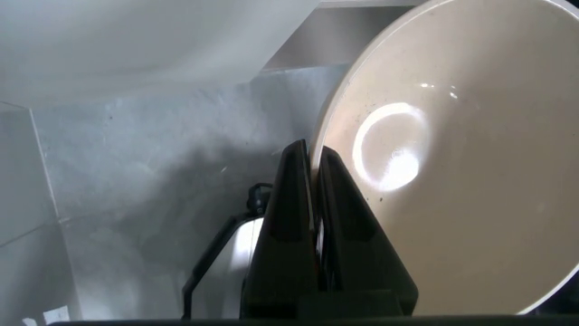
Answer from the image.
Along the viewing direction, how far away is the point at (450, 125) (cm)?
17.8 cm or so.

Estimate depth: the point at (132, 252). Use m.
Roughly 0.660 m.

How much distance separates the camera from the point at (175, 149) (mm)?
It's roughly 661 mm from the lens.

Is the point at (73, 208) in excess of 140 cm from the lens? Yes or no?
No.

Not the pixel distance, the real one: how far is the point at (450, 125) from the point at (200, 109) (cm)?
approx 58.8 cm

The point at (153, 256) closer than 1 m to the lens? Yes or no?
Yes.

